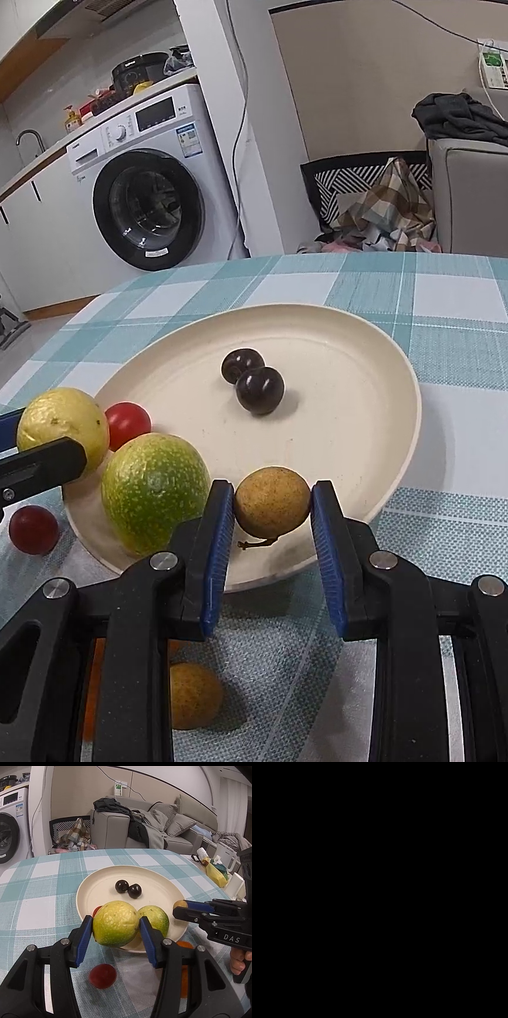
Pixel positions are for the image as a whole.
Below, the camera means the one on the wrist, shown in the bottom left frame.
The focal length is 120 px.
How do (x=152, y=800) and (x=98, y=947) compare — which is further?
(x=152, y=800)

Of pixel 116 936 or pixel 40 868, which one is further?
pixel 40 868

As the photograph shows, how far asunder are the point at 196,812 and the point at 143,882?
246.0 cm

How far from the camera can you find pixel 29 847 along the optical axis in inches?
28.92

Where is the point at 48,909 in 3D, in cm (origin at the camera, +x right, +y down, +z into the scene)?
(-13.3, 3.2, 17.1)

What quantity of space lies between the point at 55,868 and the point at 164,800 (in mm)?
1985

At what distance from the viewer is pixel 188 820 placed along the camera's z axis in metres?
1.159

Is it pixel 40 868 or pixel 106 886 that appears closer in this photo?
pixel 106 886

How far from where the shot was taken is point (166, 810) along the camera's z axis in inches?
42.78

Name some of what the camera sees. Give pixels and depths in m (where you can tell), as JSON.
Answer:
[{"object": "yellow-green passion fruit", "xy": [115, 924], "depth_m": 0.101}, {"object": "cream plate", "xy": [100, 882], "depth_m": 0.233}, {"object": "orange fruit", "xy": [184, 979]}, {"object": "dark red fruit", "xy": [102, 976], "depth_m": 0.097}]

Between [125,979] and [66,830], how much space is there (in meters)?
1.558

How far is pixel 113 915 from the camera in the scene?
0.105m

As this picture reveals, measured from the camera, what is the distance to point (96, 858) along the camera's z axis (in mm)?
331

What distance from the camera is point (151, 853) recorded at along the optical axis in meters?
0.430

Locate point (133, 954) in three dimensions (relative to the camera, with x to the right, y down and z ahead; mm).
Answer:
(11, 85, 147)

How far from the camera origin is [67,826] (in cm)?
116.7

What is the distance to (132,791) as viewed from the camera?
1.185 meters

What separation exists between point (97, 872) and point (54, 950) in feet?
0.616
